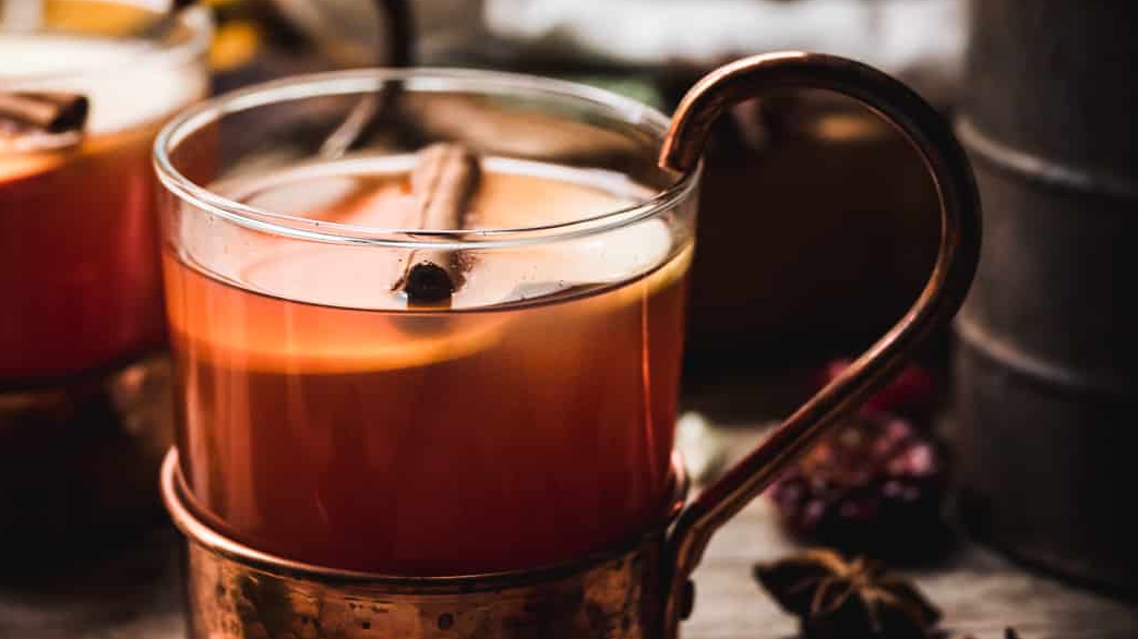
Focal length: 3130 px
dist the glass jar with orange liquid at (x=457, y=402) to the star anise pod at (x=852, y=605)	10.0 cm
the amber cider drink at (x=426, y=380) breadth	7.9 cm
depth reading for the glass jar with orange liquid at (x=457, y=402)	48.4 cm
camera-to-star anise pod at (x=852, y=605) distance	54.3 cm
